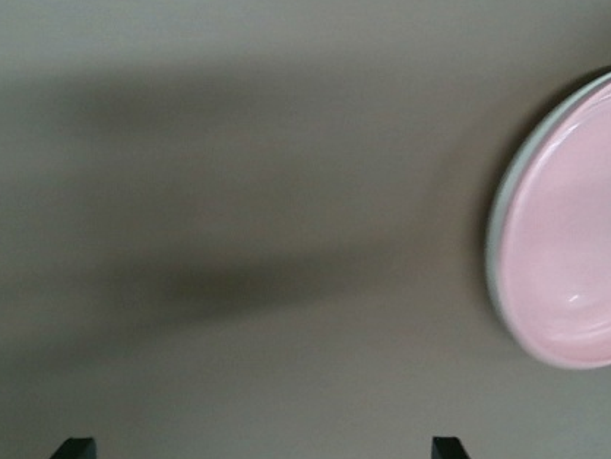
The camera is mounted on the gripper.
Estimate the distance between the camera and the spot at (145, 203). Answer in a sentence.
The distance from the camera to the spot at (145, 203) is 28.6 centimeters.
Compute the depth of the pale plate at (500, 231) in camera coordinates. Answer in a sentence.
The pale plate at (500, 231) appears at a camera distance of 32.7 centimeters.
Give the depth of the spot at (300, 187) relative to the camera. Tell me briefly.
The depth of the spot at (300, 187) is 30.6 centimeters.
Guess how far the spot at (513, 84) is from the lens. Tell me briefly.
The depth at the spot at (513, 84) is 31.9 centimeters.
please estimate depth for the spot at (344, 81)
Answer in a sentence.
The distance from the camera to the spot at (344, 81) comes out to 29.2 centimeters.
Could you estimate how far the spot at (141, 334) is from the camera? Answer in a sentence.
In this image, the depth of the spot at (141, 334) is roughly 31.0 centimeters.
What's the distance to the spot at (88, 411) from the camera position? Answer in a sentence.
The distance from the camera to the spot at (88, 411) comes out to 31.8 centimeters.
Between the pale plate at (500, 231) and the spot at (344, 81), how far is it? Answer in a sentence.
The distance of the spot at (344, 81) from the pale plate at (500, 231) is about 12.6 centimeters.
